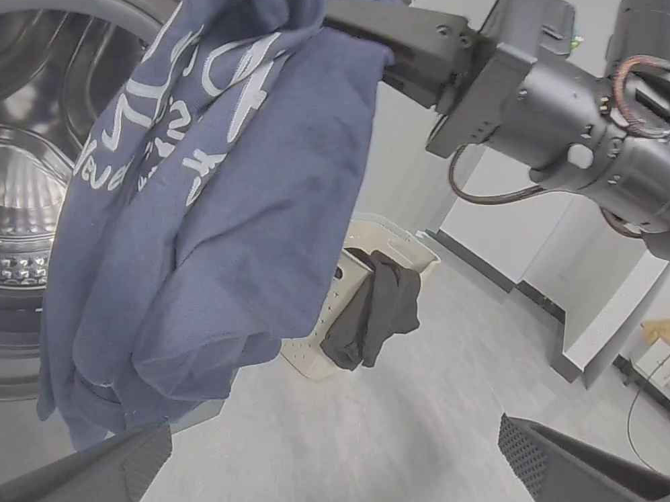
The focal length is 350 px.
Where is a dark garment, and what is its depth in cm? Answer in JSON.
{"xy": [379, 312], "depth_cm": 67.4}
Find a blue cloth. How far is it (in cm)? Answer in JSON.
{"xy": [214, 190], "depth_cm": 14.5}
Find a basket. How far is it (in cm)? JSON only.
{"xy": [370, 233], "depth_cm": 106.5}
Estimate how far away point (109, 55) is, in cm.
40.4
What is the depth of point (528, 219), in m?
2.188
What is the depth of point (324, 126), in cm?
14.3
